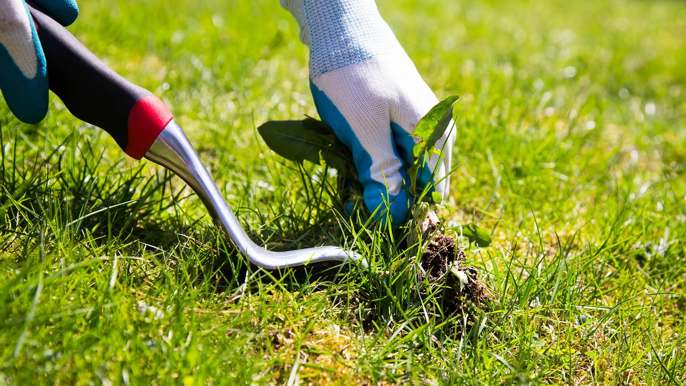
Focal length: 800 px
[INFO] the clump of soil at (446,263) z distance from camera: 50.2 centimeters.
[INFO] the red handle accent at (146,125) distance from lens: 47.4 centimeters.
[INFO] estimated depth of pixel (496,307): 50.6 centimeters.
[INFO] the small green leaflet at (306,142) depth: 56.4 centimeters.
